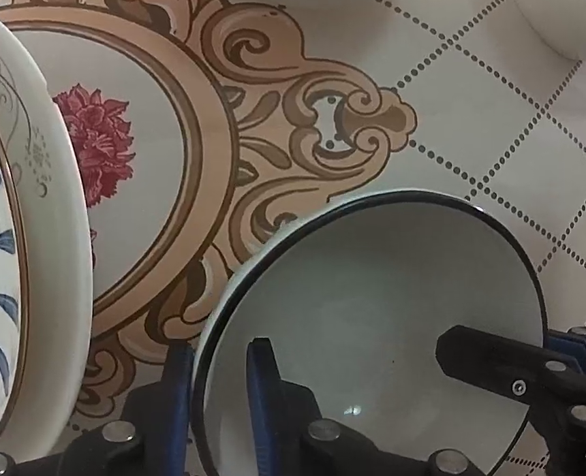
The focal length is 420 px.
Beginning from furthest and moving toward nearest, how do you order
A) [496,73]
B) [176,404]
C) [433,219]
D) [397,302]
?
[496,73] → [397,302] → [433,219] → [176,404]

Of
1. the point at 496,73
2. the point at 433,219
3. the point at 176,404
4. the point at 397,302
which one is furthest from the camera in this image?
the point at 496,73

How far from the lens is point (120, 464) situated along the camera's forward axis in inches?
2.62

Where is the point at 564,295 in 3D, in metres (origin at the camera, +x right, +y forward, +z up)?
(0.153, 0.195, -0.031)

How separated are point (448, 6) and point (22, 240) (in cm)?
20.6

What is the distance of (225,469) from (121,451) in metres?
0.053

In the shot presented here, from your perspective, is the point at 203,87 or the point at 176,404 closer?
the point at 176,404

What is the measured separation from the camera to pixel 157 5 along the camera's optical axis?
0.149 metres

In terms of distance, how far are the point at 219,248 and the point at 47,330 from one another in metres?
0.075

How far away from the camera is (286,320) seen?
0.135m

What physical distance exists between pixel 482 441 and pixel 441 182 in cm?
10.8

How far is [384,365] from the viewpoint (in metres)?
0.152

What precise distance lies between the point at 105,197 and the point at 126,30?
7.1 cm

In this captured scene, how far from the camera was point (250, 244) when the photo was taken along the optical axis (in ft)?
0.532

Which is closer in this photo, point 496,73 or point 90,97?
point 90,97

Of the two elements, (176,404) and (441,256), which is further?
(441,256)

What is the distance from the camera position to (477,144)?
17.9 centimetres

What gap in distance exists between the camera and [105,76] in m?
0.147

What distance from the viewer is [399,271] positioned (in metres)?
0.137

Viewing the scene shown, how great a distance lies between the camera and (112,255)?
153mm

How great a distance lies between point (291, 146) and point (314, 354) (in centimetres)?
8.0

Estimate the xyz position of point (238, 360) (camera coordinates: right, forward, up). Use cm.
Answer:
(-1.5, 12.0, -3.7)

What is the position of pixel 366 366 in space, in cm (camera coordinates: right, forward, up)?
(2.9, 15.1, -4.8)
